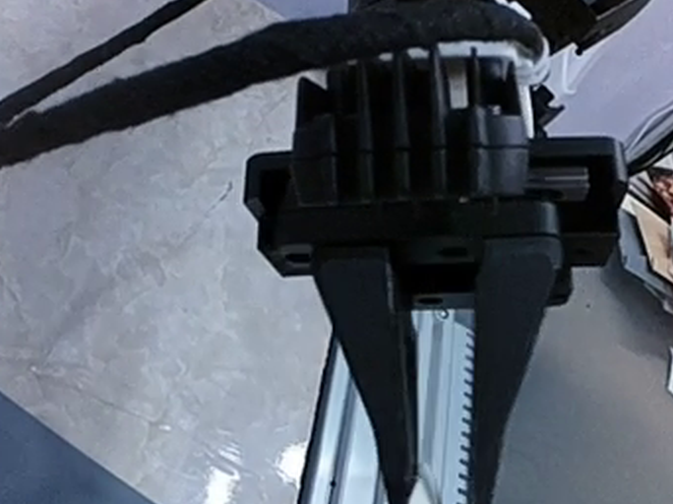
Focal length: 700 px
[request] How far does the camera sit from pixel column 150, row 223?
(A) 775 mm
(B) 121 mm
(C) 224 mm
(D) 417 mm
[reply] (D)
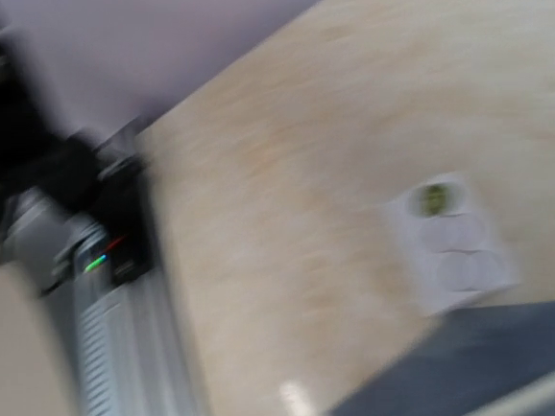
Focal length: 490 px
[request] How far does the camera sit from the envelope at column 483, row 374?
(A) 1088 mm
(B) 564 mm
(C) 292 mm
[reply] (C)
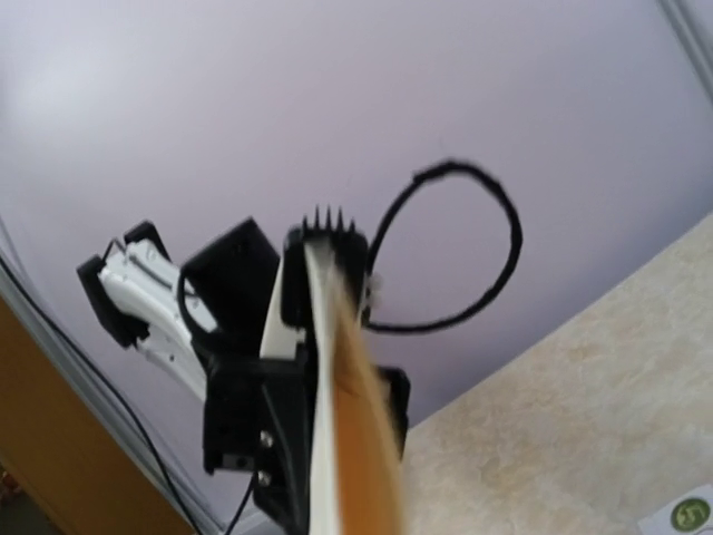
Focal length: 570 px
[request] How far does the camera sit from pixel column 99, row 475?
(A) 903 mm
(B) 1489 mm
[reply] (B)
